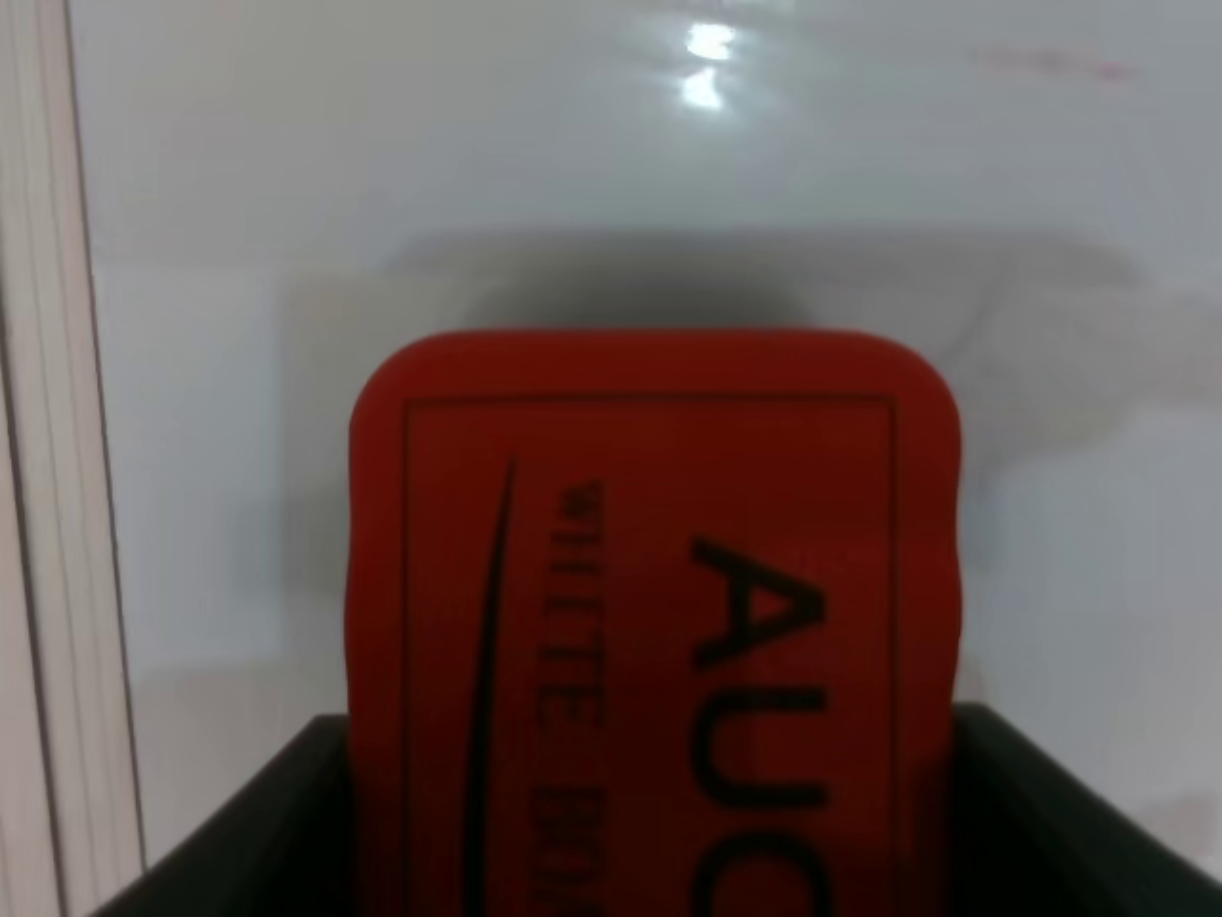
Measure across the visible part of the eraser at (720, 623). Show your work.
Real size ≈ 5.2 cm
Endpoints: (346, 623), (959, 623)
Size in the image = 959 - 346 = 613 px
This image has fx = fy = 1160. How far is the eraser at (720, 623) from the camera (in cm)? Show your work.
Distance from the camera = focal length · real size / size in the image = 1160 · 5.2 / 613 = 9.8 cm
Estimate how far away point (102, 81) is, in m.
0.123
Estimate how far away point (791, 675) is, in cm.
9.9
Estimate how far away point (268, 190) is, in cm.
12.6
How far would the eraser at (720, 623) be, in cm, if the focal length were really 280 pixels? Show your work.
Distance from the camera = focal length · real size / size in the image = 280 · 5.2 / 613 = 2.4 cm
